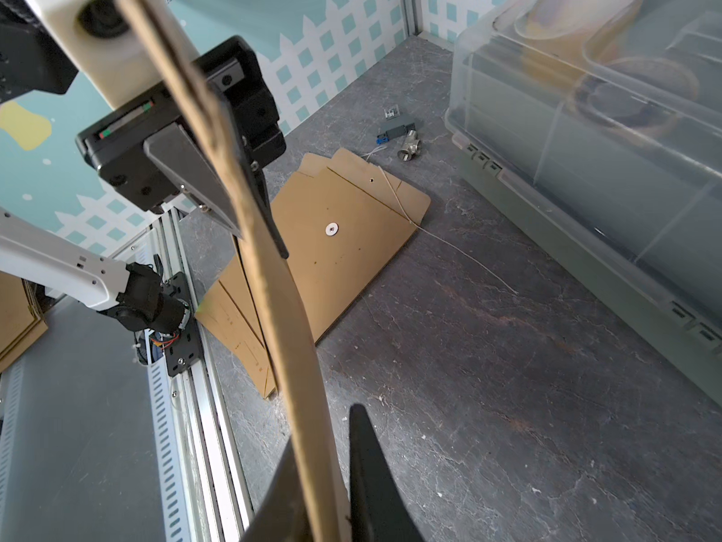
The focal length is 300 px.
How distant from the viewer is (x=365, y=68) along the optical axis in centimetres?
76.4

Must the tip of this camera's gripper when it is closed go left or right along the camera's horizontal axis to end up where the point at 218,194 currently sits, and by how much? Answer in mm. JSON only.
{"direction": "left", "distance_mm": 63}

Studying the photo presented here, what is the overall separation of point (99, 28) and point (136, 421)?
23.38 inches

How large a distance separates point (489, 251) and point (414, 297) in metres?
0.121

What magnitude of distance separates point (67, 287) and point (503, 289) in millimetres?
579

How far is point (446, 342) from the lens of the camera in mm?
417

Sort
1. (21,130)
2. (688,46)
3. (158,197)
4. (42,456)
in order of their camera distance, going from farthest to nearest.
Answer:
1. (42,456)
2. (21,130)
3. (688,46)
4. (158,197)

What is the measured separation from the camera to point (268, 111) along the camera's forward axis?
189 mm

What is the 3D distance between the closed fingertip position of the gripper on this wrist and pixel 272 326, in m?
0.048

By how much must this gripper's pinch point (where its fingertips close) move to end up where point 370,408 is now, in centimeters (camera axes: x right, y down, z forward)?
(1.9, 12.1, 31.2)

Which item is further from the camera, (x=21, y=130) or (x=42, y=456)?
(x=42, y=456)

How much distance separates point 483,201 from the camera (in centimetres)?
48.8

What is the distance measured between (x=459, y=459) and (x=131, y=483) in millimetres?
490

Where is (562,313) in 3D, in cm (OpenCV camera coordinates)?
(24.1, 4.7, 39.6)

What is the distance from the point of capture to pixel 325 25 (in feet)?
2.121

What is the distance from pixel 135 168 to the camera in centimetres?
14.8

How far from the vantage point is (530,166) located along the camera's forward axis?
13.38 inches

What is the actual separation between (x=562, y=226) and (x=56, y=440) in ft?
2.847

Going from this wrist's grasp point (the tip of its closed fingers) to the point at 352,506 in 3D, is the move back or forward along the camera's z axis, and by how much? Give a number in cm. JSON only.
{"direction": "back", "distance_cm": 2.4}

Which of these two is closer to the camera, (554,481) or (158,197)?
(158,197)

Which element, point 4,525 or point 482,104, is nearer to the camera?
point 482,104

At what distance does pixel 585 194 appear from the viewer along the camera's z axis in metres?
0.300

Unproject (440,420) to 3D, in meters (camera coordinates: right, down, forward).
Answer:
(0.093, 0.167, 0.382)

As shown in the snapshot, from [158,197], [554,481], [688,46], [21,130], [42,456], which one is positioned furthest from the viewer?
[42,456]

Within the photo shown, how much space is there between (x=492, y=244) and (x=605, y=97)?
21.7 centimetres

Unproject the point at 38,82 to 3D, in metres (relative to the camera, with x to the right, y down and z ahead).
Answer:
(-0.203, -0.110, 0.167)

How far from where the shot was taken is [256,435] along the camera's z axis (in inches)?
16.93
